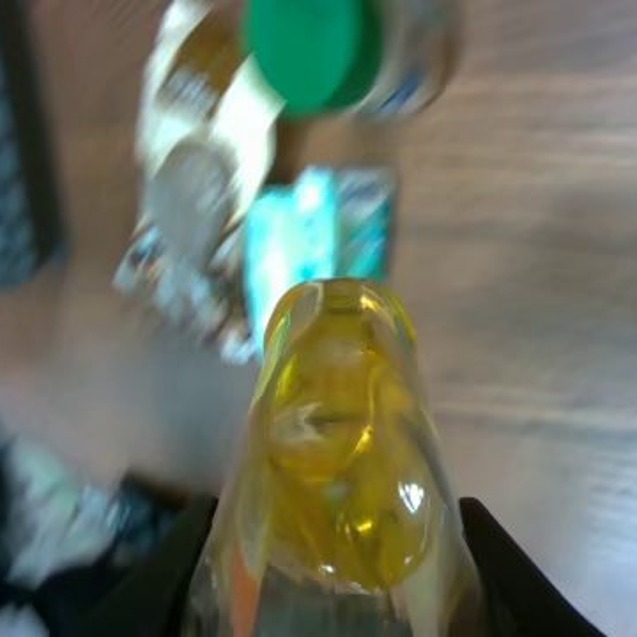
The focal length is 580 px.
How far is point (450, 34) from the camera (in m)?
0.283
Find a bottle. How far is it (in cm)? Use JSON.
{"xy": [351, 53], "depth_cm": 23.1}
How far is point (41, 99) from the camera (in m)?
0.551
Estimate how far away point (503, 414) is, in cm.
32.6
